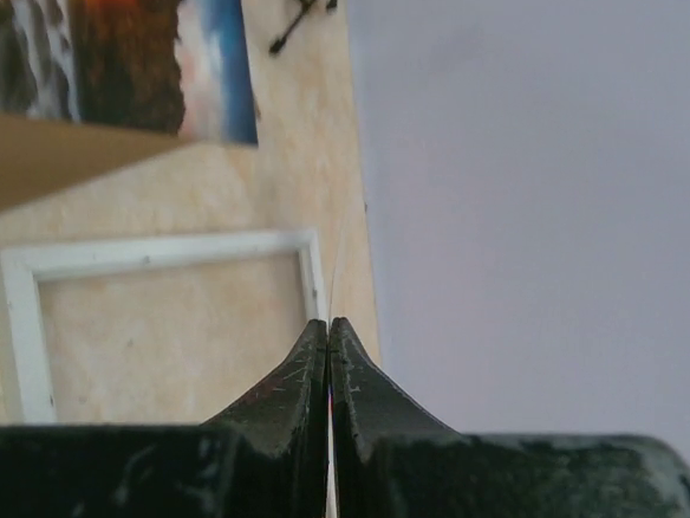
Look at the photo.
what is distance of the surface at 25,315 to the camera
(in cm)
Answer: approx. 33.1 centimeters
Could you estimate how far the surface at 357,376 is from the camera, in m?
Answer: approx. 0.103 meters
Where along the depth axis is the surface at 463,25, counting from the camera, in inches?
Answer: approx. 27.0 inches
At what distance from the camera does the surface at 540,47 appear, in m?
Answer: approx. 0.637 meters
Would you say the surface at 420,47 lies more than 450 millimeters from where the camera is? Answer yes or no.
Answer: yes
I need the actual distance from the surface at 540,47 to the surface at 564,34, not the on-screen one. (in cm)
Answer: approx. 2.9 centimeters
